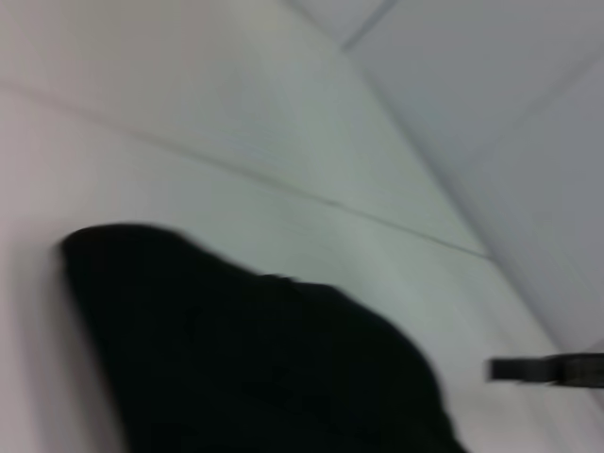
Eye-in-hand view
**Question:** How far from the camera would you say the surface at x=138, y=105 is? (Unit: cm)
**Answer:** I'd estimate 45.3 cm.

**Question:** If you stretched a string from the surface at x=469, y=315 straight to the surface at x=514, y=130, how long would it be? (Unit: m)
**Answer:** Best guess: 0.439 m.

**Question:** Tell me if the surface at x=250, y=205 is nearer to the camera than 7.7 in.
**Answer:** nope

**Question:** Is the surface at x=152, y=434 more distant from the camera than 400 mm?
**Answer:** nope

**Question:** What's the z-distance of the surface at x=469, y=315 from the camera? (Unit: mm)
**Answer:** I'd say 694 mm.

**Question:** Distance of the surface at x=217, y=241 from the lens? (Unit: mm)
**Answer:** Roughly 407 mm.

